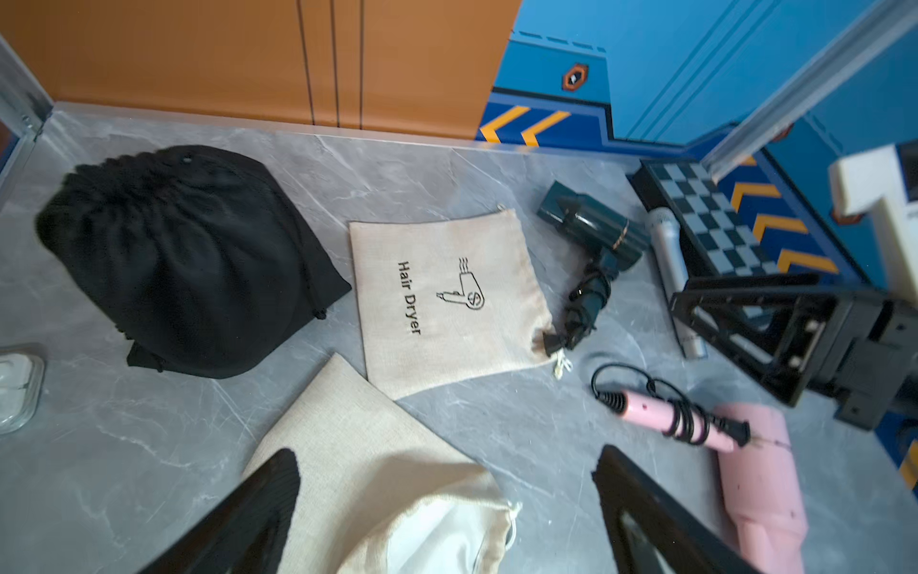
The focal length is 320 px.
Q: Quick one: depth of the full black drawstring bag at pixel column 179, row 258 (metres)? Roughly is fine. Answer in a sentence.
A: The full black drawstring bag at pixel column 179, row 258 appears at a camera distance of 0.18 metres.
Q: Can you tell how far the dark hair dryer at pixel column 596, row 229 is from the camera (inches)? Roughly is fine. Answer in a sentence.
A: The range from the camera to the dark hair dryer at pixel column 596, row 229 is 18 inches.
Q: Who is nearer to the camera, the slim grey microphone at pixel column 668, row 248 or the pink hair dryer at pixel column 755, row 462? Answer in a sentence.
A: The slim grey microphone at pixel column 668, row 248 and the pink hair dryer at pixel column 755, row 462 differ in depth, and the closer of them is the pink hair dryer.
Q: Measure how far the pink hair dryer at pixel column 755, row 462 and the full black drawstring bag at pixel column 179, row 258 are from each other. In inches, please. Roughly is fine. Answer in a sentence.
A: The direct distance between the pink hair dryer at pixel column 755, row 462 and the full black drawstring bag at pixel column 179, row 258 works out to 22 inches.
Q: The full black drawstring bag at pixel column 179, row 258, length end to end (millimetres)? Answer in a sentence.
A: Lengthwise, the full black drawstring bag at pixel column 179, row 258 comes in at around 174 millimetres.
